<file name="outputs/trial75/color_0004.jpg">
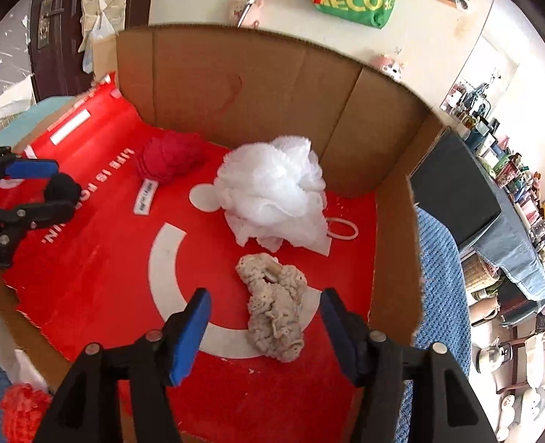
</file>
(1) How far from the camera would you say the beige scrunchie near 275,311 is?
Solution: around 5.0 in
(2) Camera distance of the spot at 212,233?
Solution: around 7.0 in
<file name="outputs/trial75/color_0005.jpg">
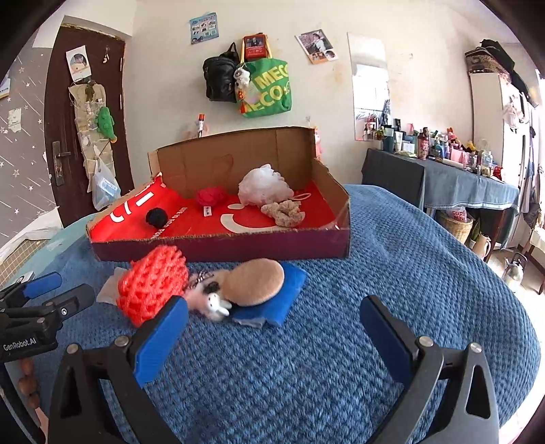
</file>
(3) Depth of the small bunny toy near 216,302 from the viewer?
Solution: around 6.3 in
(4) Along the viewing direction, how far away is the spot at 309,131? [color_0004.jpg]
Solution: around 8.0 in
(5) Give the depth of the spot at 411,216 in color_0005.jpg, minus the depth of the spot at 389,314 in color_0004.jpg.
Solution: 7.5 in
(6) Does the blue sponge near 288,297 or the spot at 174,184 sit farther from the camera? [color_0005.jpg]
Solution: the spot at 174,184
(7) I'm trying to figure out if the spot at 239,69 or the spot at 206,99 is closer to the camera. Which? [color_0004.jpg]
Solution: the spot at 239,69
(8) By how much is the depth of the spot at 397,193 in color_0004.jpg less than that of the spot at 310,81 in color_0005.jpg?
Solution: 36.0 in
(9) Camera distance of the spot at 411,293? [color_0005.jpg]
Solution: around 6.2 in
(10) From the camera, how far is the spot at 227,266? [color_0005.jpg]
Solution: around 8.9 in
